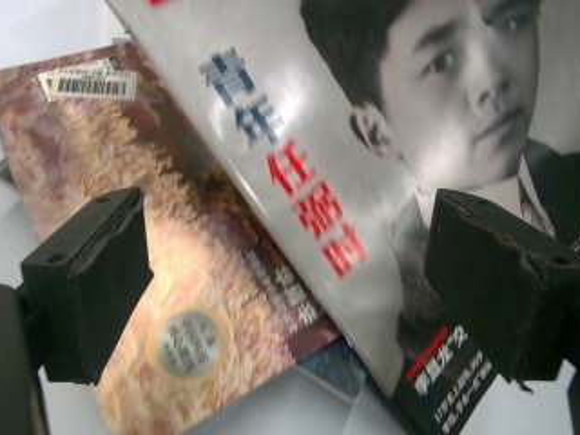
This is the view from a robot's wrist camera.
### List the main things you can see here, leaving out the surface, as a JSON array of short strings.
["magazine with a portrait on its cover", "brown book or magazine with a barcode sticker", "two black gripper fingers"]

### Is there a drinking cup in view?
No, there isn't.

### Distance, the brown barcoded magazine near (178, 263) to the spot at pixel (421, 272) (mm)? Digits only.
103

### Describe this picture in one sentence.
Two black gripper fingers are seen over overlapping printed covers with Chinese text, one showing a black-and-white portrait of a young person and the other a brown and tan textured image.

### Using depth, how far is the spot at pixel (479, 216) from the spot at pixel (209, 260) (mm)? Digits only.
104

